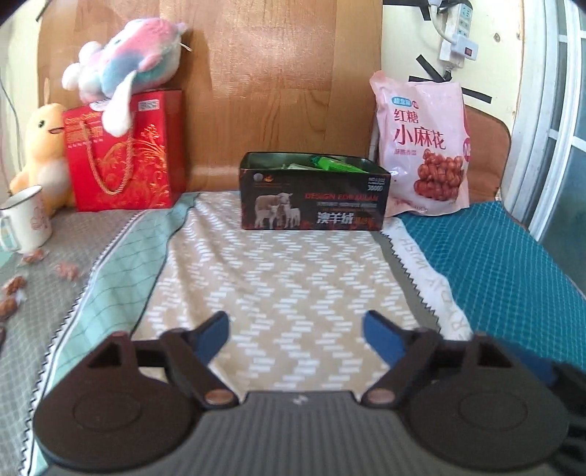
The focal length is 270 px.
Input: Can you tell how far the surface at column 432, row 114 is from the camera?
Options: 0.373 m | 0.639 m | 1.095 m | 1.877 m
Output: 0.373 m
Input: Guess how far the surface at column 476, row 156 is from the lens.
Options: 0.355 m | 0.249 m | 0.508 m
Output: 0.508 m
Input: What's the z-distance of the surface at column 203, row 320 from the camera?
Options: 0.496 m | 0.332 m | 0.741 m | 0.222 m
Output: 0.222 m
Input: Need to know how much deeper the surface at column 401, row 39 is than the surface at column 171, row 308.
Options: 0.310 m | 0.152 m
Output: 0.152 m
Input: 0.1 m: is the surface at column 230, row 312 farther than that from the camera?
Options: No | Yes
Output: Yes
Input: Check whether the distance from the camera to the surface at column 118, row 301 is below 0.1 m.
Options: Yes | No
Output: No
